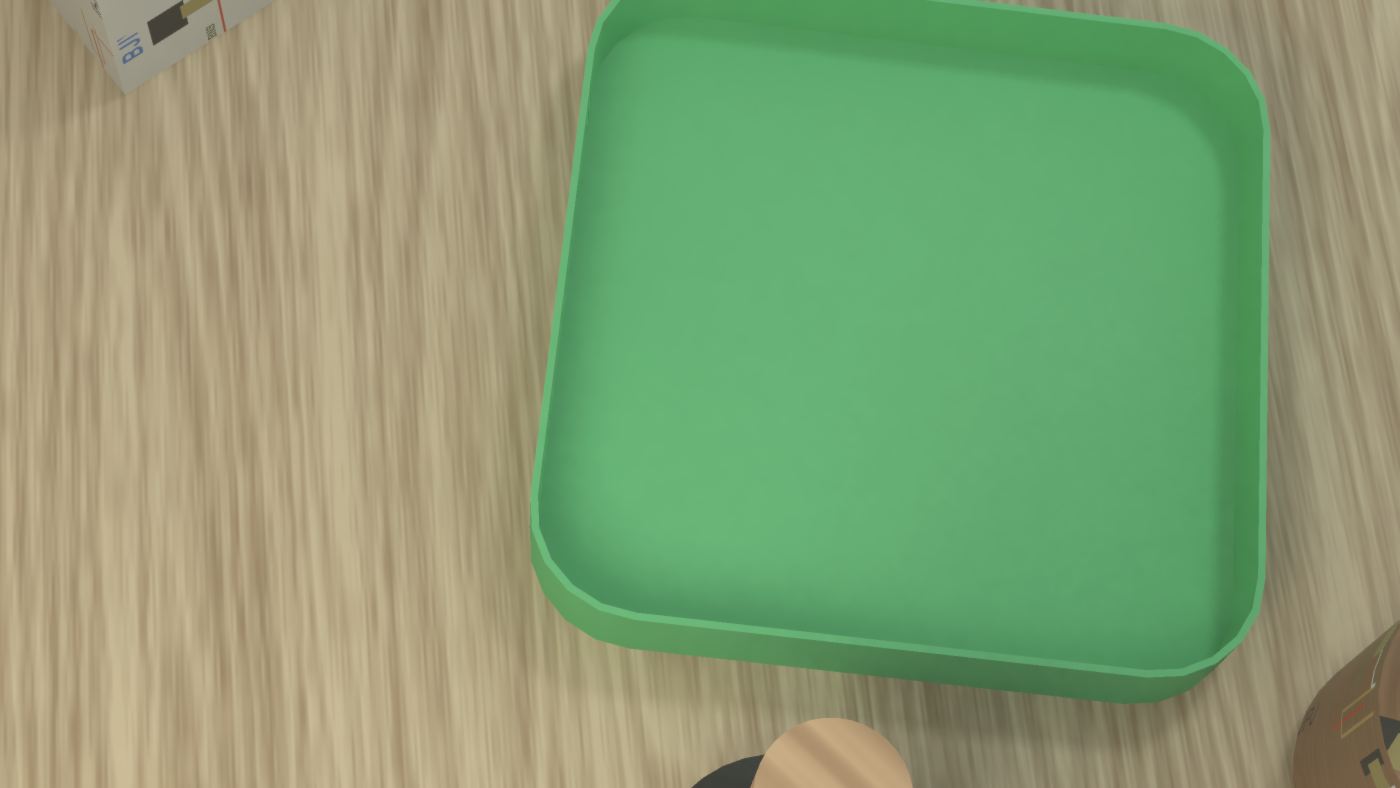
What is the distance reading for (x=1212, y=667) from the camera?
0.690 m

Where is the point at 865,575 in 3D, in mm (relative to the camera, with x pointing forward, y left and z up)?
(716, -48, -53)

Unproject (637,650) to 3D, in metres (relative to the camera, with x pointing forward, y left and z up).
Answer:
(0.706, 0.018, -0.073)

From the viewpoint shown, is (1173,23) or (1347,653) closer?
(1347,653)

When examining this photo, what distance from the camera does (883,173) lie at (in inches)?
30.09

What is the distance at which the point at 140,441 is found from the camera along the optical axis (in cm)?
71.8

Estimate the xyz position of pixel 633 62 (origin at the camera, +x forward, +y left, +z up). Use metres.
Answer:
(0.772, 0.021, 0.104)

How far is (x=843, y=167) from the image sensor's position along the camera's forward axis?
764mm

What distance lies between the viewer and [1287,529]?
0.734 m

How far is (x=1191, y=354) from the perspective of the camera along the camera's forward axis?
2.458ft

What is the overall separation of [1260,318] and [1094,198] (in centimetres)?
7.0

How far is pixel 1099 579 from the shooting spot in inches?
28.37

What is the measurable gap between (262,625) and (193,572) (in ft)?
0.084

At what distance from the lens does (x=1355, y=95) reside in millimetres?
790

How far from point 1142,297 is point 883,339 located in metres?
0.082

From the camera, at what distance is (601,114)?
2.510 feet

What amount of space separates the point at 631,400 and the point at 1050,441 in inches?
4.94

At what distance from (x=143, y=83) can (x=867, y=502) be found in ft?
0.845

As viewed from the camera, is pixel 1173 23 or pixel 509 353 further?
pixel 1173 23

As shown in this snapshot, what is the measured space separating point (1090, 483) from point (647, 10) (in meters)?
0.200
